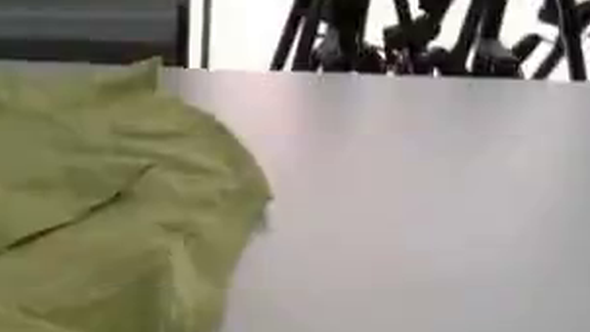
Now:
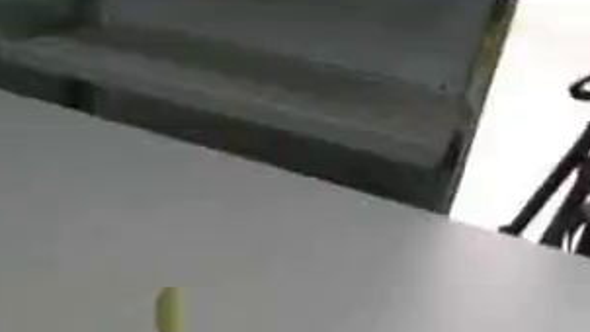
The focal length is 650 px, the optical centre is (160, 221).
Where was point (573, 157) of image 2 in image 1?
[299, 6]
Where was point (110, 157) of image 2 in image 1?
out of view
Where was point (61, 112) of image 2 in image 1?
out of view
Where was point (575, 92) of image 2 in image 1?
out of view
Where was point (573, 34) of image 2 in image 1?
out of view
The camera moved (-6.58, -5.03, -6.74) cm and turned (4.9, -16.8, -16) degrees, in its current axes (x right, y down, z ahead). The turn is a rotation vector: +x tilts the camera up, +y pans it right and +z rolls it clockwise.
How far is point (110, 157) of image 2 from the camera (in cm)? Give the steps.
Match in image 1: out of view, so can't triangulate
Depth by eye ≈ 65.5 cm
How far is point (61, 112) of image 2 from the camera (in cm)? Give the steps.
Match in image 1: out of view, so can't triangulate
Depth by eye ≈ 76.5 cm
